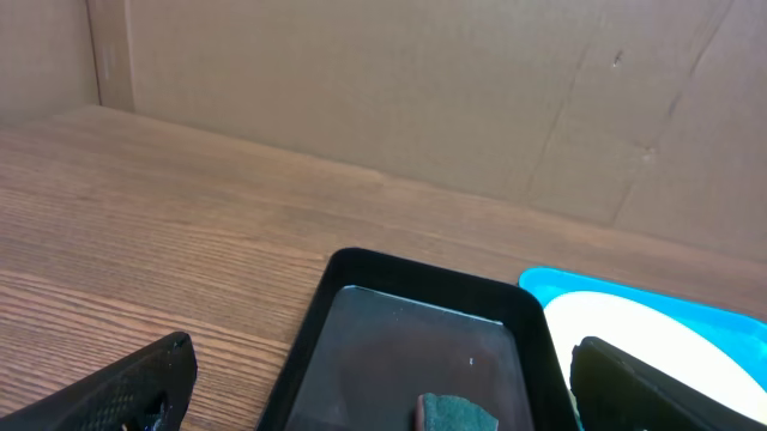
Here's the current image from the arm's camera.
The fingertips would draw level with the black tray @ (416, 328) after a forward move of 192 mm.
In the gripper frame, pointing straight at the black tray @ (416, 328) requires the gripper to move down.
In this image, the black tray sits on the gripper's right.
